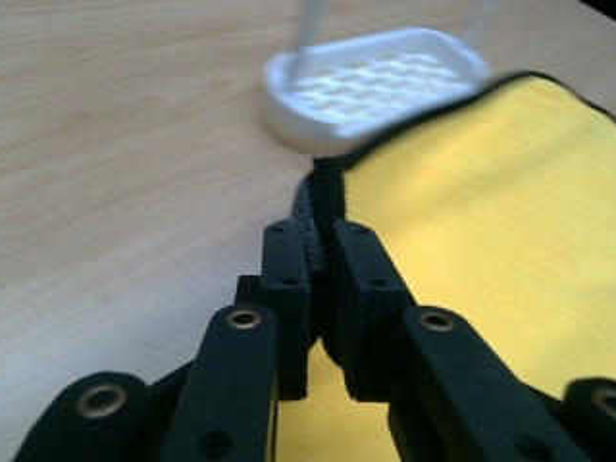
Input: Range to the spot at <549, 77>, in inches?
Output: 14.2 inches
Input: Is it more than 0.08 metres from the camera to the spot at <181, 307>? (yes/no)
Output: Yes
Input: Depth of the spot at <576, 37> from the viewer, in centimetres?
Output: 43.0 centimetres
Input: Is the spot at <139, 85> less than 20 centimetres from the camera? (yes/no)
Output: No
